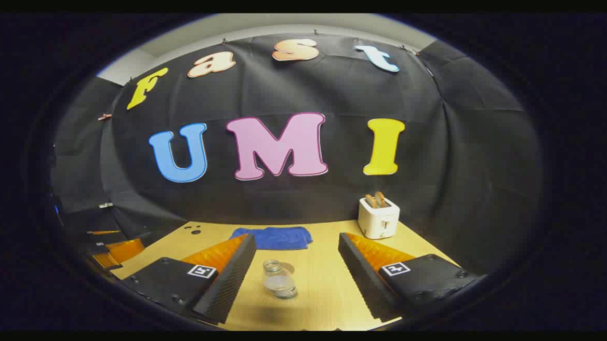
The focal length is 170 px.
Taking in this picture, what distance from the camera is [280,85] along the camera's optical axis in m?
0.635

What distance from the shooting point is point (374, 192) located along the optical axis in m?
0.777

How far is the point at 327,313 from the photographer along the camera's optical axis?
0.873 ft

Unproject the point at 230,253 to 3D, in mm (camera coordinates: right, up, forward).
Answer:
(-50, -64, 96)

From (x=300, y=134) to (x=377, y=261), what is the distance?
648 mm

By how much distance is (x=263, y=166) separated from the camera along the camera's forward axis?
0.712m

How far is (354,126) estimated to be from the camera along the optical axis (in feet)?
2.287

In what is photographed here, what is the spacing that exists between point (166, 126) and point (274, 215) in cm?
74.1

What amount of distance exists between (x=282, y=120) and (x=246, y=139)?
172mm

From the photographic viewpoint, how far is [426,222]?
85.5cm

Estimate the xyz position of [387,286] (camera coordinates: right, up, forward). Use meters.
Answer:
(0.044, -0.063, 0.058)

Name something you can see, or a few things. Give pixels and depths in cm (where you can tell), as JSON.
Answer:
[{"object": "small clear water bottle", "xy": [279, 282]}, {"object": "white toaster", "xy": [379, 217], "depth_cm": 57.8}, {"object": "folded blue cloth", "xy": [272, 237]}]

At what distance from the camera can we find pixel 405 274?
0.201ft

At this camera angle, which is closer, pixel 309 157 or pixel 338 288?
pixel 338 288

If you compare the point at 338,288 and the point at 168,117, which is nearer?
the point at 338,288

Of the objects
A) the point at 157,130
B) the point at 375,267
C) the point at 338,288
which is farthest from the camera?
the point at 157,130

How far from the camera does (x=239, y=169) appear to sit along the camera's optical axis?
701mm

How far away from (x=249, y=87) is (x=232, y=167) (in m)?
0.403
